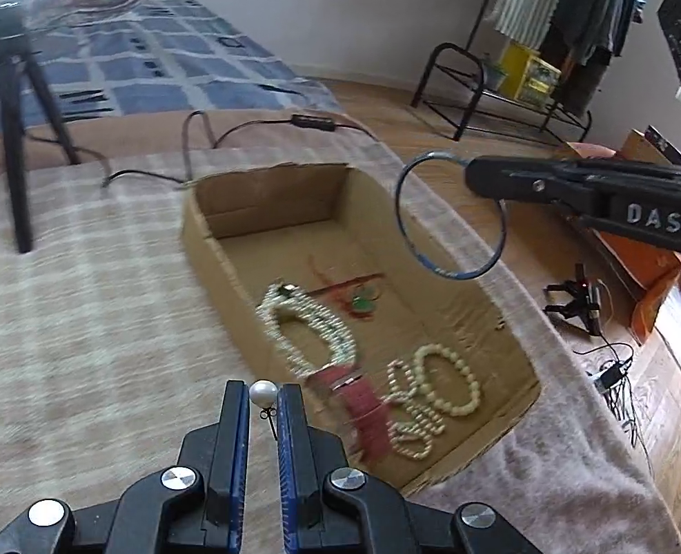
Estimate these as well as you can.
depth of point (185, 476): 7 centimeters
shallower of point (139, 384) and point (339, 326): point (139, 384)
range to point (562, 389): 37 centimeters
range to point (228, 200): 33 centimeters
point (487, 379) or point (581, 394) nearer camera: point (487, 379)
